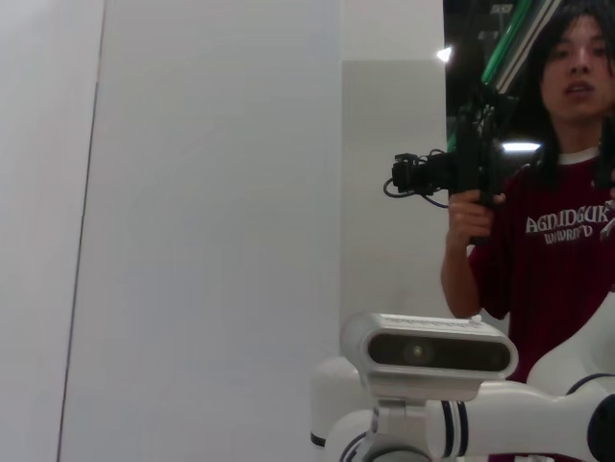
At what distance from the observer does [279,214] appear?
0.907 meters

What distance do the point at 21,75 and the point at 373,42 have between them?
1.364m

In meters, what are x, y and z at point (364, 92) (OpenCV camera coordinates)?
(0.201, -0.446, 1.858)

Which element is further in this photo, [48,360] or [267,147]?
[267,147]

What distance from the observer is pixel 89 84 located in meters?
0.894

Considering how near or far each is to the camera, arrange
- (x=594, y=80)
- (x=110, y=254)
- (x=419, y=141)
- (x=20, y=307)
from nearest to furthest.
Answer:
(x=20, y=307), (x=110, y=254), (x=594, y=80), (x=419, y=141)

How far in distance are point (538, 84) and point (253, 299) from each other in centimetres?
69.7

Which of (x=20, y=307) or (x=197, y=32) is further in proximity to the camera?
(x=197, y=32)

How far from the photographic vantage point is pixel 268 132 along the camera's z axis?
0.935 metres

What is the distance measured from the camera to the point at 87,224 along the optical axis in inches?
34.46

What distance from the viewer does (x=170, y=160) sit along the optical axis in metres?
0.909

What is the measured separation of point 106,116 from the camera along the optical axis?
35.97 inches

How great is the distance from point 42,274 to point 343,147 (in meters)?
1.206

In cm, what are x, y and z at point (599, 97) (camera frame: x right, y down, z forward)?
(52.8, -24.1, 104.7)

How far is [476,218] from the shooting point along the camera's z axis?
3.046 ft

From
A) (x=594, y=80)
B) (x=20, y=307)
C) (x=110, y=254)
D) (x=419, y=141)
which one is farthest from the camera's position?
(x=419, y=141)

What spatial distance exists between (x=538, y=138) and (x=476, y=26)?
3060 mm

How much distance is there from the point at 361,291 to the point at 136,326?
38.87 inches

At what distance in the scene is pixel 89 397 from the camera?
0.822 metres

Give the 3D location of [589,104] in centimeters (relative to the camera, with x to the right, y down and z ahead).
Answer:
(51.3, -23.0, 105.2)

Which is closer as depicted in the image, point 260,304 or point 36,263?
point 36,263

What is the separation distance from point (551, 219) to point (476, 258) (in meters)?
0.156

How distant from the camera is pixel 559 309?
1.058 meters
